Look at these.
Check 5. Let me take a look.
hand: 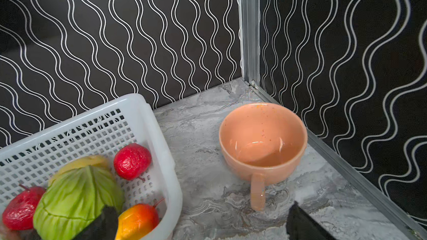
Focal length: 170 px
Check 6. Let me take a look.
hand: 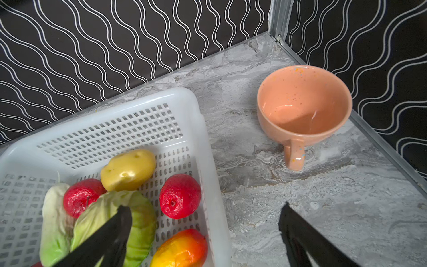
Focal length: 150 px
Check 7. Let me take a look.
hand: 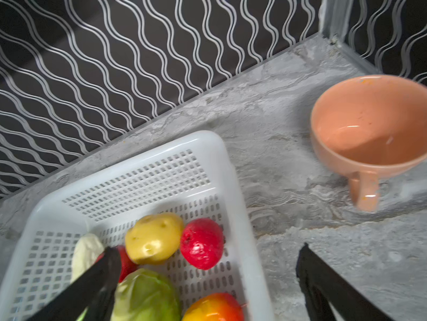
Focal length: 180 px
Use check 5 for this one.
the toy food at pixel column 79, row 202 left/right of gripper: Left.
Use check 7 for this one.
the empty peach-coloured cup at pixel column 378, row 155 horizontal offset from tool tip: 22.7 cm to the right.
